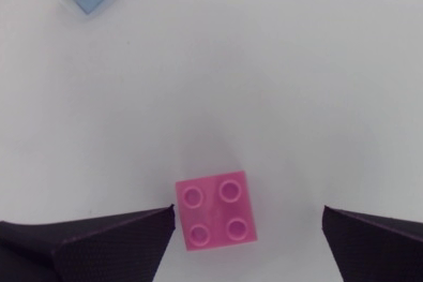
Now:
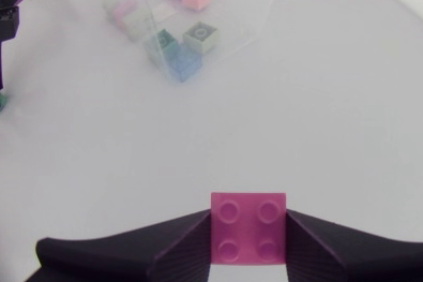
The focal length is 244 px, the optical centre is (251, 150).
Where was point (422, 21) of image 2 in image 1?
out of view
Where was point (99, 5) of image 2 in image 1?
out of view
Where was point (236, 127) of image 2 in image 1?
[145, 67]
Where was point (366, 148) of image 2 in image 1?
[383, 100]
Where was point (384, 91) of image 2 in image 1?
[411, 16]
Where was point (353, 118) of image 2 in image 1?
[360, 48]
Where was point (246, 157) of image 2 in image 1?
[154, 115]
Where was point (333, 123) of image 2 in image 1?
[322, 54]
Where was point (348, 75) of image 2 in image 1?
out of view
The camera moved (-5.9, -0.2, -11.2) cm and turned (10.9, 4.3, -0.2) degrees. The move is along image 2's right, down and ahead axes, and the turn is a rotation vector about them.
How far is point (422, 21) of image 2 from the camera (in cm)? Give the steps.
Same point in image 1: out of view, so can't triangulate
Depth by eye ≈ 40.9 cm
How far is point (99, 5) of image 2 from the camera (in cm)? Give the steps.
Same point in image 1: out of view, so can't triangulate
Depth by eye ≈ 30.3 cm
